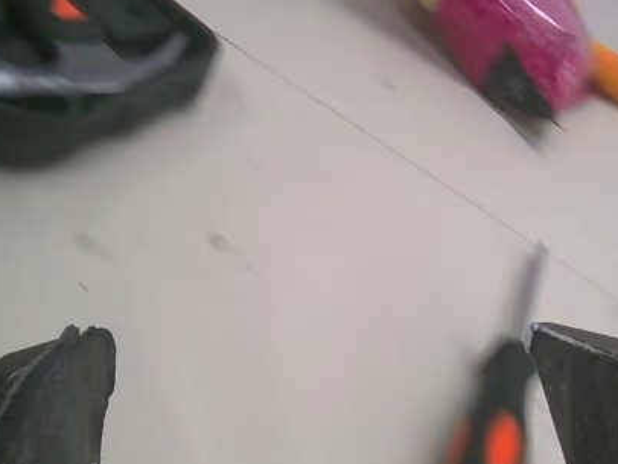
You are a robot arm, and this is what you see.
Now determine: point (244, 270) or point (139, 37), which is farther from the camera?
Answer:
point (139, 37)
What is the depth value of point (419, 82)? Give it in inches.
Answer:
16.9
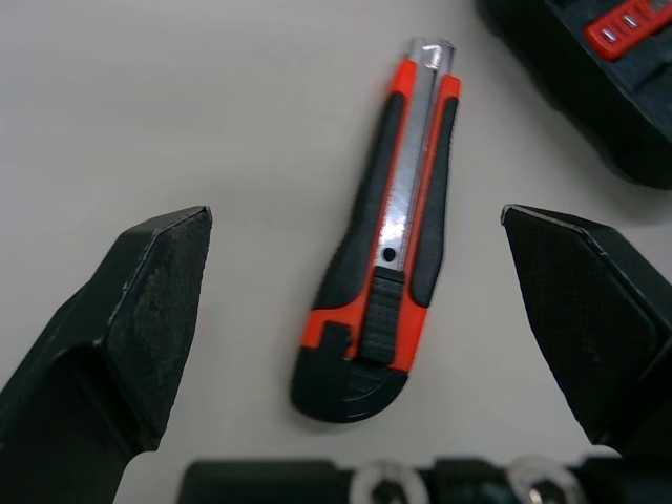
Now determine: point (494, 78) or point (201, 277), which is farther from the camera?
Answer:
point (494, 78)
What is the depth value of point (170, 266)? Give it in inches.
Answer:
2.8
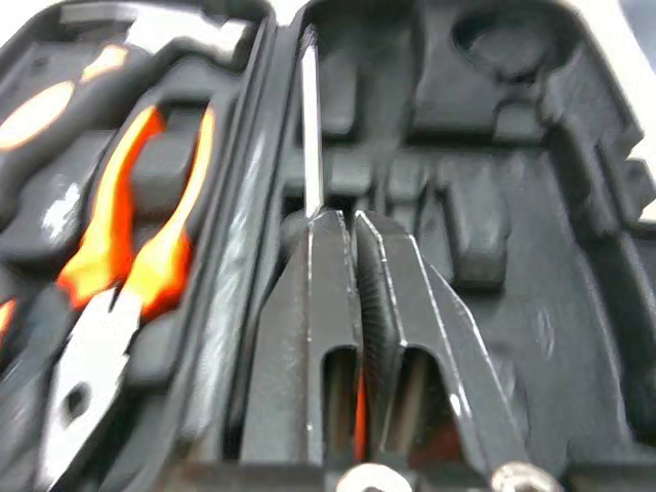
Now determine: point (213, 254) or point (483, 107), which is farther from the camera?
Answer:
point (483, 107)
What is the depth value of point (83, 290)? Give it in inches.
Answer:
5.0
